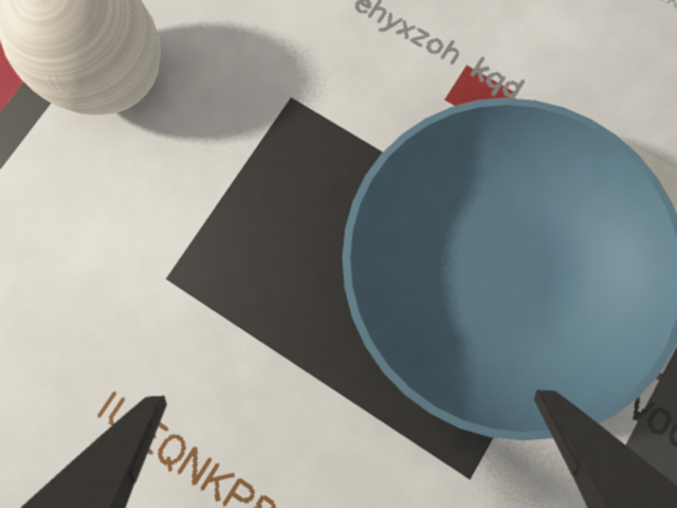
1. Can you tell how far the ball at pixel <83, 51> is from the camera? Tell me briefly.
Approximately 16.5 centimeters.
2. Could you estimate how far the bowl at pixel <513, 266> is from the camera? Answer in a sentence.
The camera is 19.7 centimeters from the bowl at pixel <513, 266>.
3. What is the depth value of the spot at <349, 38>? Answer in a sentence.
It's about 21.9 centimeters away.
